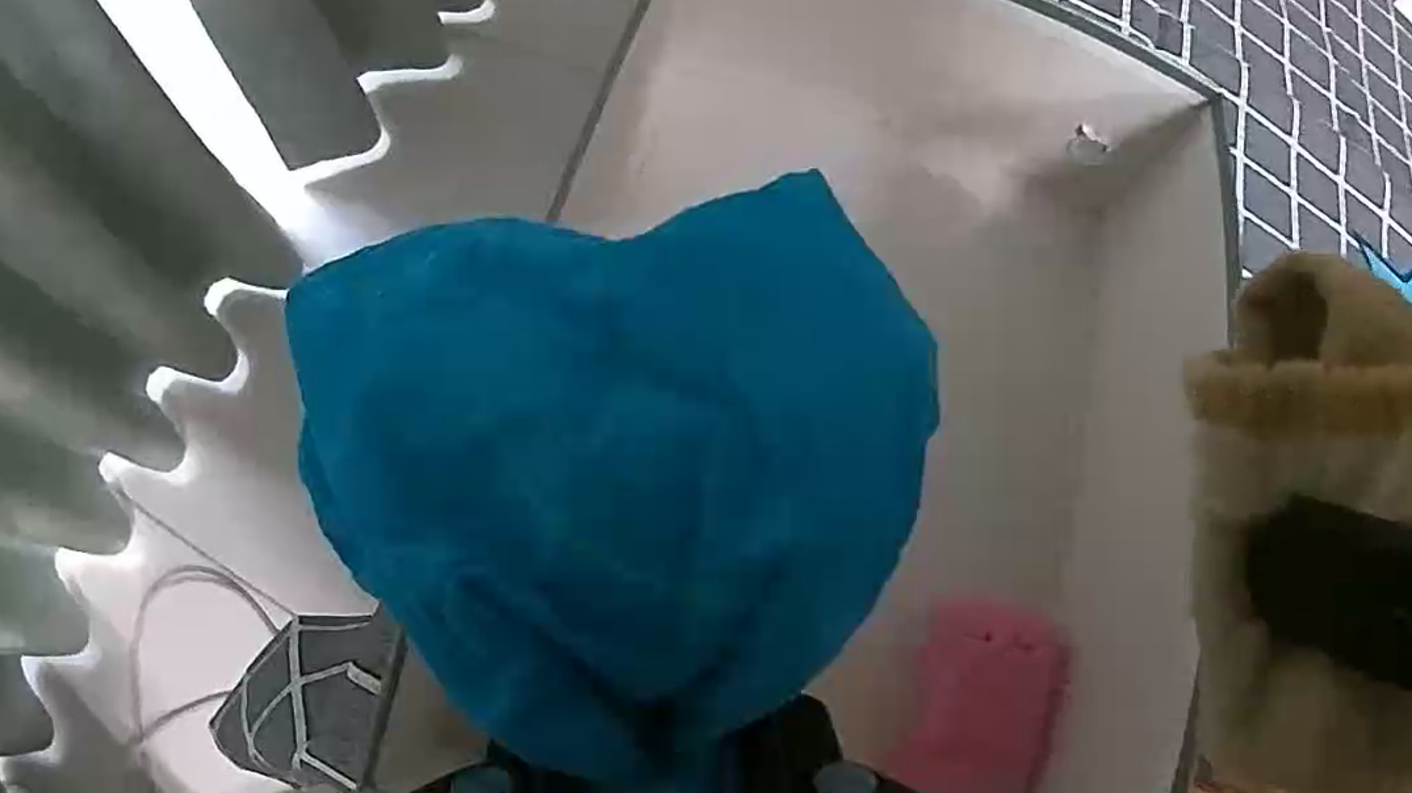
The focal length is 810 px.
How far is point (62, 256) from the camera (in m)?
0.552
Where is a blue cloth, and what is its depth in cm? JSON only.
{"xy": [627, 482], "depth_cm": 7.5}
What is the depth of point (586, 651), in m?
0.075
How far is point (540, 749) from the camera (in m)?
0.077
